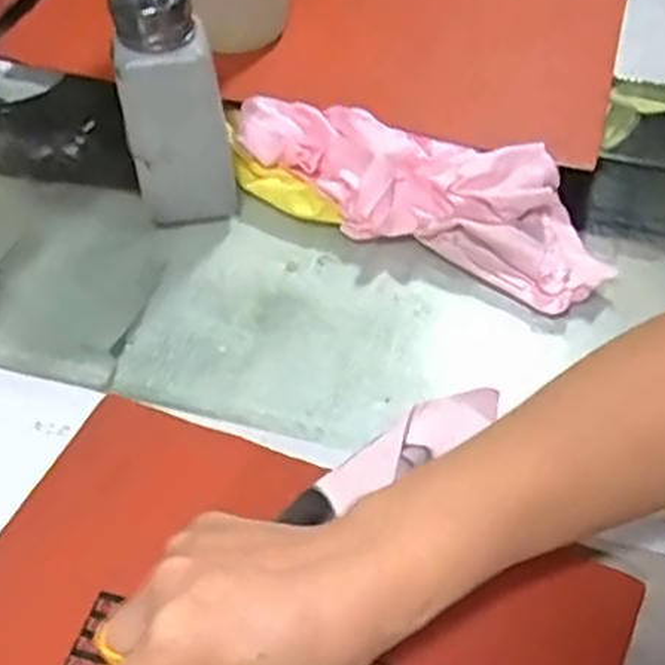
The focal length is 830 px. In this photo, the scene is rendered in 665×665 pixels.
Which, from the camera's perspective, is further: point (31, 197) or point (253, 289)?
point (31, 197)

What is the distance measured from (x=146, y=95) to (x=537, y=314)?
23.6 cm

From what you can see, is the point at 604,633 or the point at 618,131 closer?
the point at 604,633

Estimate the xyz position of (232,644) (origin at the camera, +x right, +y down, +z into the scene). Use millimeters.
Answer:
(-31, 98, 256)

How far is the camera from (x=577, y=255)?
47.7 centimetres

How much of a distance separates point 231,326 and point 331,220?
0.310 feet

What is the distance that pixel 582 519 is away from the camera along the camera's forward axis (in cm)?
29.1

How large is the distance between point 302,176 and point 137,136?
100mm

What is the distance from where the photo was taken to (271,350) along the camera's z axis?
1.466 ft

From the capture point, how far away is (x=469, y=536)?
28.1cm

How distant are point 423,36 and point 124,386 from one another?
0.463 metres

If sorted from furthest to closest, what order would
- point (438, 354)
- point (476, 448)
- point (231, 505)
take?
point (438, 354), point (231, 505), point (476, 448)

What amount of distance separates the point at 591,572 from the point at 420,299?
18.2 centimetres

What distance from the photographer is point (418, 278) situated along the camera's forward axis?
47.9cm

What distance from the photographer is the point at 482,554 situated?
283 millimetres

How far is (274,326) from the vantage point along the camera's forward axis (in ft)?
1.501

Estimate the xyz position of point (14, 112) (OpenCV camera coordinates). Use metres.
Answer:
(-0.216, -0.149, 0.593)

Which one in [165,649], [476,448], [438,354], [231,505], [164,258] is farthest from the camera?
[164,258]

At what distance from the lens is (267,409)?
421 mm

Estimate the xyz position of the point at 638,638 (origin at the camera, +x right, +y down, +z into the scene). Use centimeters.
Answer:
(12.6, 12.5, 32.6)

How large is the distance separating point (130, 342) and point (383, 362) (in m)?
0.136

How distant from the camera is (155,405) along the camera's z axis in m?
0.419

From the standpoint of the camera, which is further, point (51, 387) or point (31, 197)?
point (31, 197)
